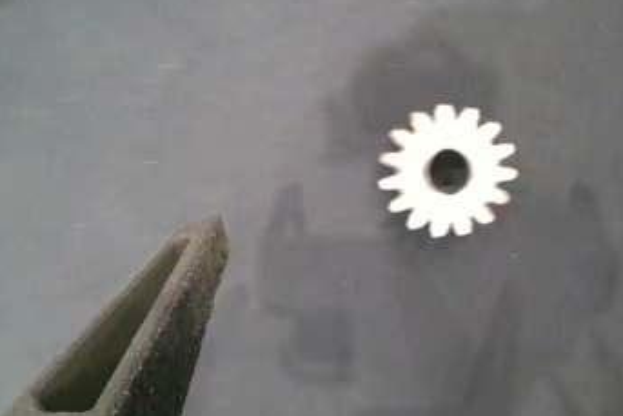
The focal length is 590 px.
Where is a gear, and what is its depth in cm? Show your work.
Pixel: (449, 133)
Endpoints: (398, 171), (516, 171)
Apparent span = 516 − 398 = 118 px
True span ≈ 3.8 cm
Depth = focal length × true span ÷ apparent span = 590 × 3.8 ÷ 118 = 19.0 cm
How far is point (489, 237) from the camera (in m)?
0.219
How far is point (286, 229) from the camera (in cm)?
22.1
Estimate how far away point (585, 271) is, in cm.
22.1
